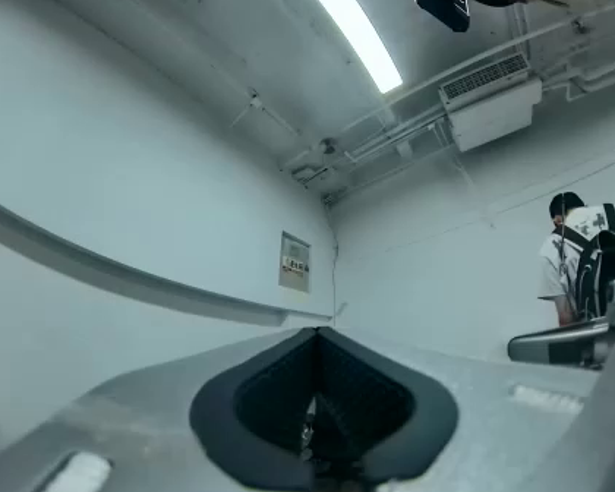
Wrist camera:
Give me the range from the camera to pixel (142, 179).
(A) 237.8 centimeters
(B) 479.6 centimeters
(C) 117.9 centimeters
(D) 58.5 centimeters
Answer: C
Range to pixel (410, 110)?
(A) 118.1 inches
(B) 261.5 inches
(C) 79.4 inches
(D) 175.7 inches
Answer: C
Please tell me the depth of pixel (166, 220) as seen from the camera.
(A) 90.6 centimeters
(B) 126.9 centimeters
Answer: B
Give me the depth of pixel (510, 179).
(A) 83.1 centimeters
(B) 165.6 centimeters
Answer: B
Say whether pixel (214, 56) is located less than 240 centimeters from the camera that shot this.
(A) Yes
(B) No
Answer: A
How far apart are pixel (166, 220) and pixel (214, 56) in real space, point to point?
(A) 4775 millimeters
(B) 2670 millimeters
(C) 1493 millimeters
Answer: C
